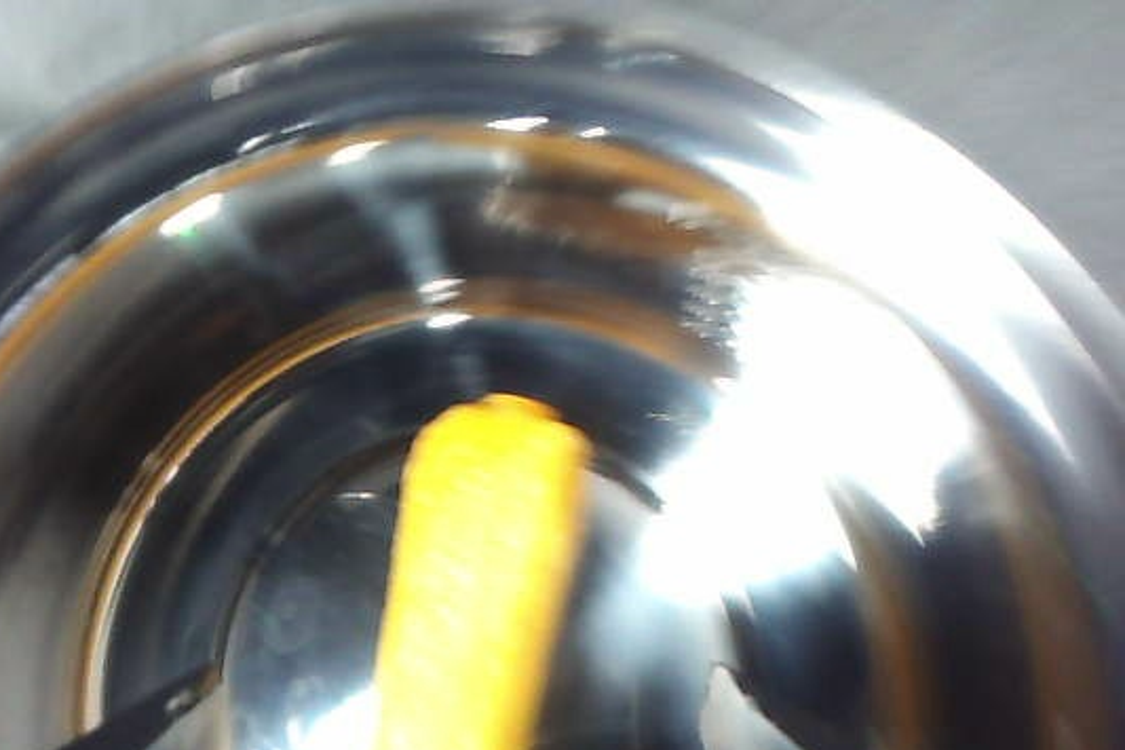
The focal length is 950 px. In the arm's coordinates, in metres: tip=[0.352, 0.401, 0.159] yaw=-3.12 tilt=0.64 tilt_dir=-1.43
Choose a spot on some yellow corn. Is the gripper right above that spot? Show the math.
Yellow corn: at (469, 634)
Going straight down, the gripper lands at: (490, 710)
Offset right in the picture: about -0.004 m
Offset up in the picture: about 0.015 m
Picture right, in the arm's axes = (cos(yaw), sin(yaw)) = (cos(-3.12), sin(-3.12)) = (-1.000, -0.022)
Picture up, in the arm's axes = (-sin(yaw), cos(yaw)) = (0.022, -1.000)
Move = offset right * picture right + offset up * picture up = -0.004 * (-1.000, -0.022) + 0.015 * (0.022, -1.000) = (0.004, -0.015) m
Target = tip + move = (0.352, 0.401) + (0.004, -0.015) = (0.356, 0.386) m
Length of the move = sqrt(0.004^2 + (-0.015)^2) = 0.016 m
Lined up (within 0.02 m)? 0.016 < 0.02, so yes
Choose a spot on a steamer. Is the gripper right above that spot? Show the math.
Steamer: at (26, 423)
Going straight down, the gripper lands at: (490, 710)
Offset right in the picture: about -0.094 m
Offset up in the picture: about 0.056 m
Picture right, in the arm's axes = (cos(yaw), sin(yaw)) = (cos(-3.12), sin(-3.12)) = (-1.000, -0.022)
Picture up, in the arm's axes = (-sin(yaw), cos(yaw)) = (0.022, -1.000)
Move = offset right * picture right + offset up * picture up = -0.094 * (-1.000, -0.022) + 0.056 * (0.022, -1.000) = (0.095, -0.054) m
Target = tip + move = (0.352, 0.401) + (0.095, -0.054) = (0.447, 0.347) m
Length of the move = sqrt(0.095^2 + (-0.054)^2) = 0.109 m
Lined up (within 0.02 m)? 0.109 >= 0.02, so no
